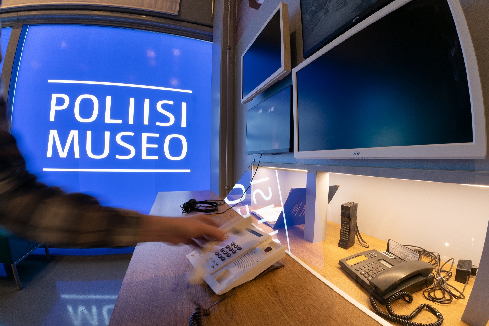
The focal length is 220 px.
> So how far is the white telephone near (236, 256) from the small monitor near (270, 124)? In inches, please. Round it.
About 29 in.
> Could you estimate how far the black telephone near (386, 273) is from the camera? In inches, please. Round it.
About 21 in.
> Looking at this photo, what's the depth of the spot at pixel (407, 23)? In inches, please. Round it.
About 22 in.
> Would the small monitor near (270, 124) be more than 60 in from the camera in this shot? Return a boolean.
False
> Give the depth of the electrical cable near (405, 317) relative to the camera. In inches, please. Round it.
About 18 in.
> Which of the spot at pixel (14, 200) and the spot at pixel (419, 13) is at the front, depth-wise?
The spot at pixel (14, 200).
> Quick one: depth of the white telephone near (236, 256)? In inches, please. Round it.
About 24 in.
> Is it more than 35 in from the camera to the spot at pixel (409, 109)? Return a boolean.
False
